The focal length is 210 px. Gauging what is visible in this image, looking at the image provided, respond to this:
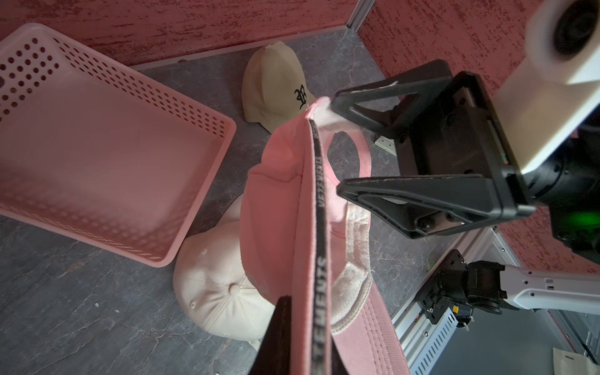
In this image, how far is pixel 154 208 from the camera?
14.78 inches

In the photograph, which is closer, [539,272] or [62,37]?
[62,37]

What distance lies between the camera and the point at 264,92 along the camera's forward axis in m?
0.445

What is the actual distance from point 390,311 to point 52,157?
69.7 centimetres

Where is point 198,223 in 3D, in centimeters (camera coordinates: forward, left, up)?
(39.5, 18.5, -6.6)

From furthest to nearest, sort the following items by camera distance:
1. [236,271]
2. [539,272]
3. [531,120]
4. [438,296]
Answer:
[438,296] > [539,272] > [236,271] > [531,120]

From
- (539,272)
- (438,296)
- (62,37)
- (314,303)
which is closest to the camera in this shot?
(314,303)

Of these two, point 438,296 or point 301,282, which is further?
point 438,296

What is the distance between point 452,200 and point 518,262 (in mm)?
843

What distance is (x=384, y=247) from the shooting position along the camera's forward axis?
1.697 ft

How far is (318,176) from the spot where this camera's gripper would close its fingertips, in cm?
5.5

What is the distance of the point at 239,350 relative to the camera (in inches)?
14.21

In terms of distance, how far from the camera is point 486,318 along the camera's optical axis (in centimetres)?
55.2

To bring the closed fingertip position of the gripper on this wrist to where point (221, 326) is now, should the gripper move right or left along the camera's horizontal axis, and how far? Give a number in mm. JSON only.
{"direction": "left", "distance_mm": 100}

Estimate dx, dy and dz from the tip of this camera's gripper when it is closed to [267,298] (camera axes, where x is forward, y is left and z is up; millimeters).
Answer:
(33, 18, -14)

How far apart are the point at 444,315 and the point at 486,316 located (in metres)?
0.151

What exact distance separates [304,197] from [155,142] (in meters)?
0.429

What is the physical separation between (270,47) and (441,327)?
2.336ft

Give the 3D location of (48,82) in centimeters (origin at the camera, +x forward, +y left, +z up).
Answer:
(36.6, 43.4, 17.0)

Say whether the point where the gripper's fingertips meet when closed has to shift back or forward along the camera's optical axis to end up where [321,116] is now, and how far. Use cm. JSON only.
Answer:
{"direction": "forward", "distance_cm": 6.3}

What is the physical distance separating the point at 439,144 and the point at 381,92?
0.186ft

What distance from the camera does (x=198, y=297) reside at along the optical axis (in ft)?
0.931

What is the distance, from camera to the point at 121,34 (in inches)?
15.85

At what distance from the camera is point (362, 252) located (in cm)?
20.5

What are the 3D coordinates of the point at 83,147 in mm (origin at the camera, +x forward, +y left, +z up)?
(365, 371, 63)

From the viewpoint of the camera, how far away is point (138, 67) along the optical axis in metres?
0.453

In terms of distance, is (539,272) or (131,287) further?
(539,272)
